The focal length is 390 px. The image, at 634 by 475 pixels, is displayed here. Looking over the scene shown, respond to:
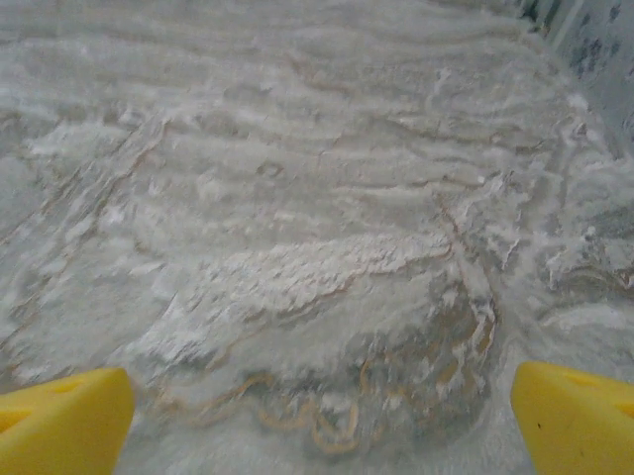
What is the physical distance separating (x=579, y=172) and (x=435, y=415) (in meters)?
0.180

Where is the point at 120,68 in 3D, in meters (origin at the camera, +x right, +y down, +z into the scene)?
(-0.143, -0.122, 0.276)

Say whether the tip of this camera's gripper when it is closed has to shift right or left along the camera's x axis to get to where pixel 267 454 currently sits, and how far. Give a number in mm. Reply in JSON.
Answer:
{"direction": "left", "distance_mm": 19}

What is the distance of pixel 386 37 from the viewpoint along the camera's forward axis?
0.321 meters

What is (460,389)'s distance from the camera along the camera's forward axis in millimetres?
156

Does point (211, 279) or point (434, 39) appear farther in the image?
point (434, 39)

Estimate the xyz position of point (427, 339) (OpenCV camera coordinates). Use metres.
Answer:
(0.047, 0.044, 0.167)

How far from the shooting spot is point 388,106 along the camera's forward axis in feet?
0.870

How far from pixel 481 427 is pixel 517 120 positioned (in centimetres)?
20.6

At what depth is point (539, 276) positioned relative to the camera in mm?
189

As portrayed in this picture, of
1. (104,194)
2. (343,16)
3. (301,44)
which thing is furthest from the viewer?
(343,16)

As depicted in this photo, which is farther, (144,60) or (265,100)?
(144,60)

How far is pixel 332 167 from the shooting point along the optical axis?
0.227 m

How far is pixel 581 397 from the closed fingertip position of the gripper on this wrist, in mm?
53

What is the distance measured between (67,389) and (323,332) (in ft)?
0.338

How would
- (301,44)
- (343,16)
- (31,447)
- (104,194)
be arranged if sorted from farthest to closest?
(343,16)
(301,44)
(104,194)
(31,447)

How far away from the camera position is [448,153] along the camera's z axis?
0.784ft

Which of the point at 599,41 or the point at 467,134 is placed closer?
the point at 467,134

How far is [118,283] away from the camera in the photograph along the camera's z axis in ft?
0.577

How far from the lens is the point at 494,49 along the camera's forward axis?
0.318m

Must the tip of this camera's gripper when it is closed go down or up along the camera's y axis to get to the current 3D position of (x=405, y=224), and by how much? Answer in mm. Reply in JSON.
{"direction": "up", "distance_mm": 43}

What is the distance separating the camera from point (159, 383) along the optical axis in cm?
15.1

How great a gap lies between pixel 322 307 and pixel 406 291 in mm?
40

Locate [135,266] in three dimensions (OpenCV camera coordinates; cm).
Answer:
(-8.6, 1.4, 18.1)

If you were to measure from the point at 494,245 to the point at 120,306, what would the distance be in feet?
0.600

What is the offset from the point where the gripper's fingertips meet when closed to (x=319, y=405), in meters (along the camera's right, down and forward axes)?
(-0.001, 0.029, 0.056)
